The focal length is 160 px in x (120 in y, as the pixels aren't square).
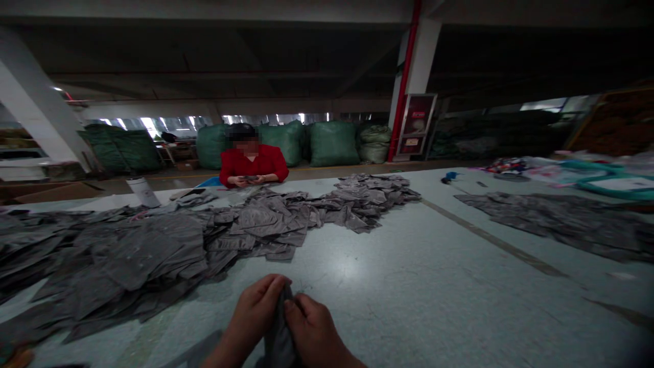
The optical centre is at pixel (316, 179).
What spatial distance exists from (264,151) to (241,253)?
91.8cm

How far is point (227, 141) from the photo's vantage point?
1.06 meters

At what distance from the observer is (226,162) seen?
1.11 metres

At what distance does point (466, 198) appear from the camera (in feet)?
2.77

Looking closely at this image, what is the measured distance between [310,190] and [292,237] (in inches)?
20.24

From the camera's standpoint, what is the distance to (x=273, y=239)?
53.1 cm

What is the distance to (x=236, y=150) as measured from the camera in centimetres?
108.7

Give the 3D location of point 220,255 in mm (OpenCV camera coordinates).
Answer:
(-273, 287, 444)

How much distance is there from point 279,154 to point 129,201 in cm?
93.2

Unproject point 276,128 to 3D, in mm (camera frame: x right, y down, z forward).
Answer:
(-1013, -1742, 4056)

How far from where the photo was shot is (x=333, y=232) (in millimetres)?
591

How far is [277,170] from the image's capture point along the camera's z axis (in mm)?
1194

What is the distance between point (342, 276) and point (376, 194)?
495mm

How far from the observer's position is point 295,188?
1078mm

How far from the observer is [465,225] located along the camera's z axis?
0.61 metres

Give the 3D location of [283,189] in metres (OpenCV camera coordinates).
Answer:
(-0.219, 0.090, 1.045)
